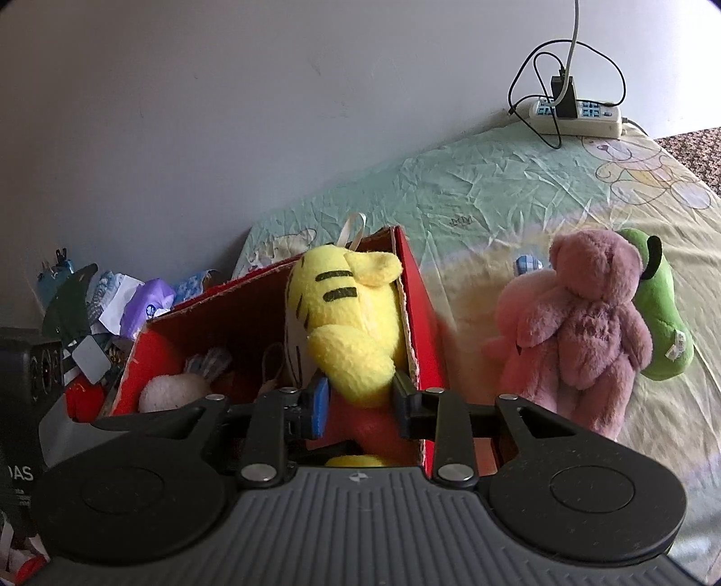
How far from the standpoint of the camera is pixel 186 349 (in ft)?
1.144

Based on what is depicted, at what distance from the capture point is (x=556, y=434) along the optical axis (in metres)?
0.066

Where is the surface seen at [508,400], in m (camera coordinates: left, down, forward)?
(-0.040, 0.030, 0.082)

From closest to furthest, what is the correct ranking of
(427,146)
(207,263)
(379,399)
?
(379,399) < (427,146) < (207,263)

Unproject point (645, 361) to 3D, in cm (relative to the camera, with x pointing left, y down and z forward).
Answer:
(-18.4, 4.6, 15.5)

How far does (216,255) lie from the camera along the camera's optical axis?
2.412 ft

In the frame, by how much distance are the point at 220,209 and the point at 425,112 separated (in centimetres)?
45.6

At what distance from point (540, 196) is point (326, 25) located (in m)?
0.422

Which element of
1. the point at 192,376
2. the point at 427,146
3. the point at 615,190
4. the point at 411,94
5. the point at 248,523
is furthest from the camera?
the point at 427,146

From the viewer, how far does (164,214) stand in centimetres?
64.6

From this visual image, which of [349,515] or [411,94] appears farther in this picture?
[411,94]

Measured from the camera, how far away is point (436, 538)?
4.0 cm

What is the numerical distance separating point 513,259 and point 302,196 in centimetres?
44.5

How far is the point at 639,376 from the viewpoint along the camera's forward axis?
0.197m

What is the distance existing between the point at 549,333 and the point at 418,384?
9.9 cm

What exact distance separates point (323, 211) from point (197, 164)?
282 millimetres

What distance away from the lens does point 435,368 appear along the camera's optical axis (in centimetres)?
21.9

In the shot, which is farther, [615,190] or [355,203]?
[355,203]

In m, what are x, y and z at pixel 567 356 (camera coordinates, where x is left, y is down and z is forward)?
(-0.127, 0.040, 0.176)

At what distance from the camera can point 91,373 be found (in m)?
0.466

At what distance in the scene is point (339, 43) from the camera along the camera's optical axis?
43.9 centimetres

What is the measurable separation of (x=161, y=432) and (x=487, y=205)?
435 millimetres

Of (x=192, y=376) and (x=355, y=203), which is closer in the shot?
(x=192, y=376)
